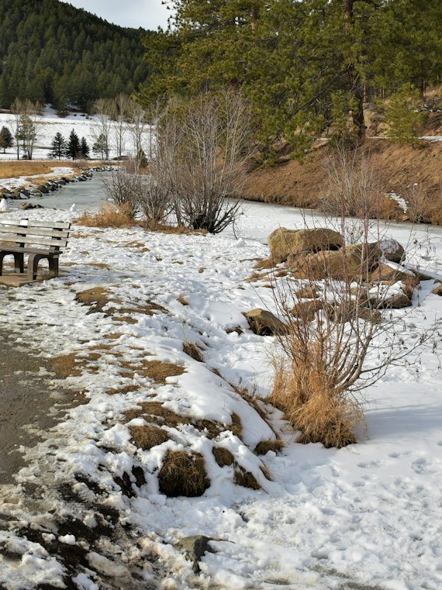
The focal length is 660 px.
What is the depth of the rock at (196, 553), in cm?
408.6
